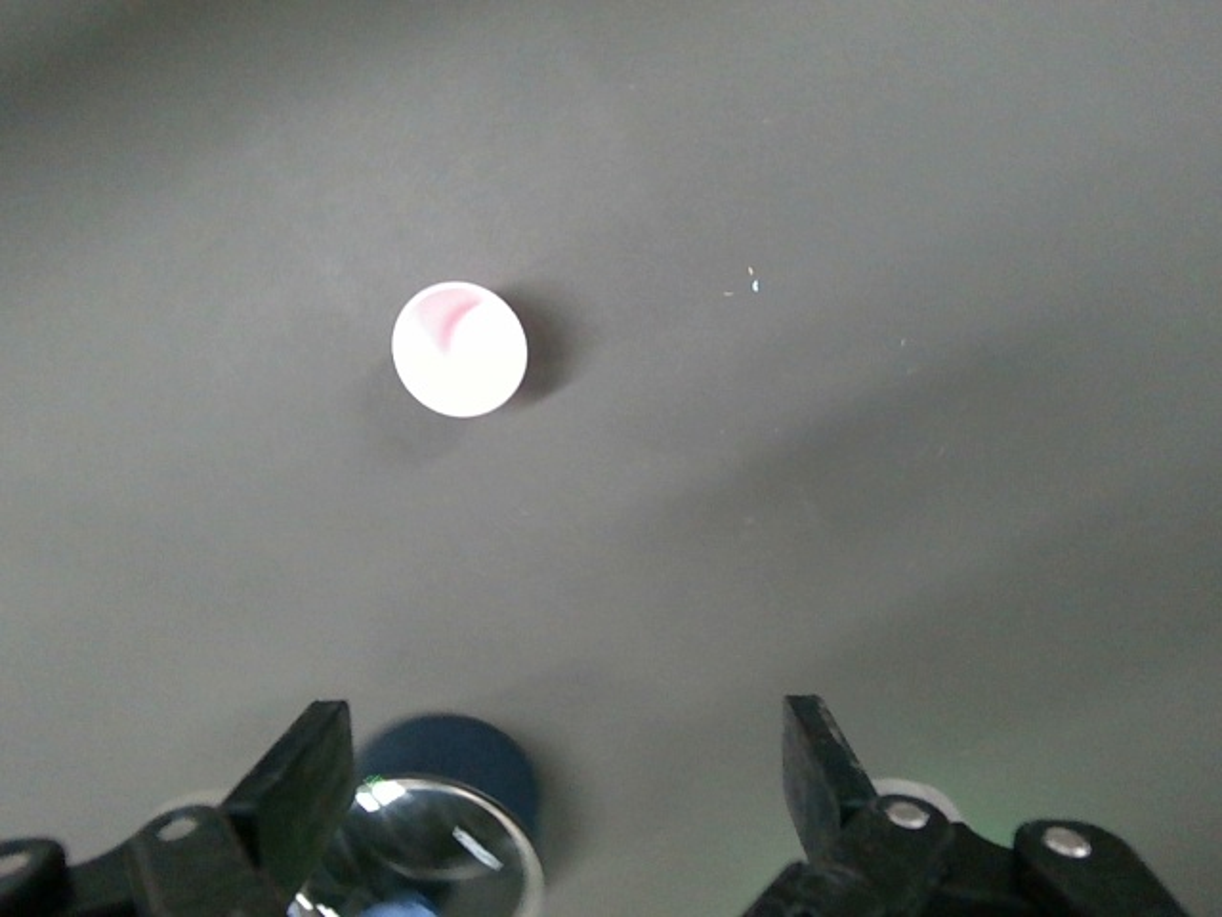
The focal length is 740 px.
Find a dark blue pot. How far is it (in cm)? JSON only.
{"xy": [455, 749], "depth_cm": 53.2}
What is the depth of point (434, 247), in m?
0.479
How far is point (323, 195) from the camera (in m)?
0.468
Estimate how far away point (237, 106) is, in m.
0.452
